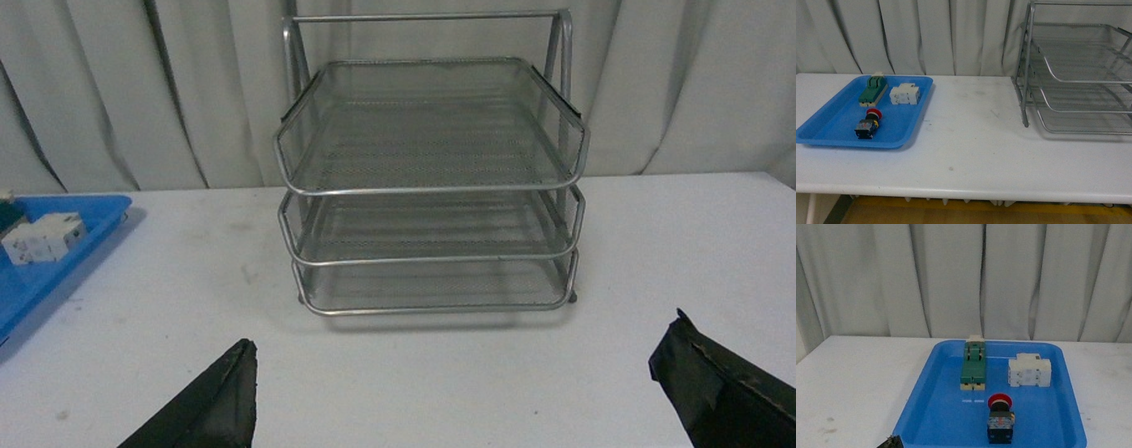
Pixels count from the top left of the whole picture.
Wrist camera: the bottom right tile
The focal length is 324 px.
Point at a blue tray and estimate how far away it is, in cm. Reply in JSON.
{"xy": [929, 414], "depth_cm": 53.5}
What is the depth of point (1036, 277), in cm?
68.4
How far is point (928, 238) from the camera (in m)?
0.63
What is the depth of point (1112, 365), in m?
0.68
